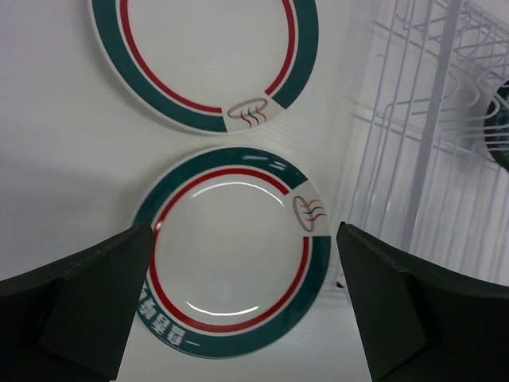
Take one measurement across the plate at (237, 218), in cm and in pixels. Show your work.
Real size ~ 19.5 cm
Edge pixels: (229, 147), (237, 355)
Apparent size = sqrt((237 - 229)**2 + (355 - 147)**2) = 208 px
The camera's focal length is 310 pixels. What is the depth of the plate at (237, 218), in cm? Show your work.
Distance from the camera = focal length * real size / apparent size = 310 * 19.5 / 208 = 29.1 cm
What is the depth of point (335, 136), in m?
0.340
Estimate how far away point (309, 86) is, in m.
0.324
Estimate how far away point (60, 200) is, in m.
0.246
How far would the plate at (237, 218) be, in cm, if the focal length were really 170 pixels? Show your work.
Distance from the camera = focal length * real size / apparent size = 170 * 19.5 / 208 = 15.9 cm
